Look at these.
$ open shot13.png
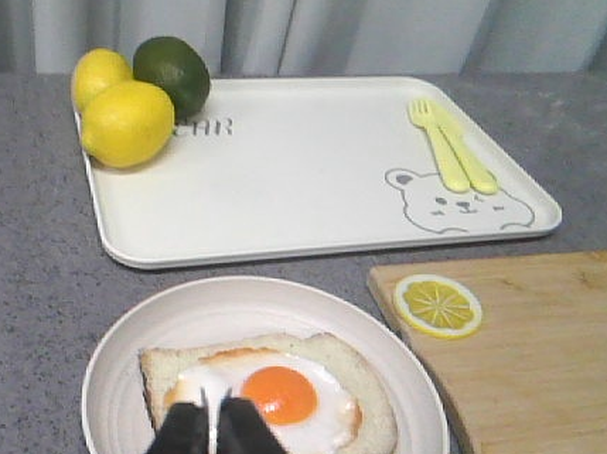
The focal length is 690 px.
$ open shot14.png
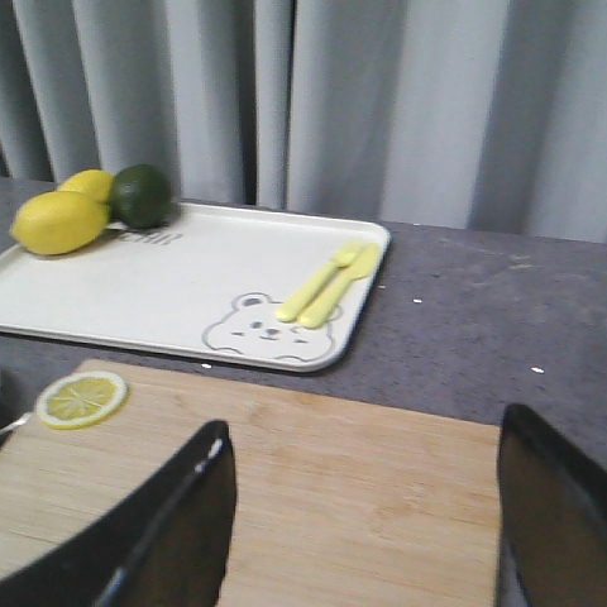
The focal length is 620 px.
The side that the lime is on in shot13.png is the left.
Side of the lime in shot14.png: left.
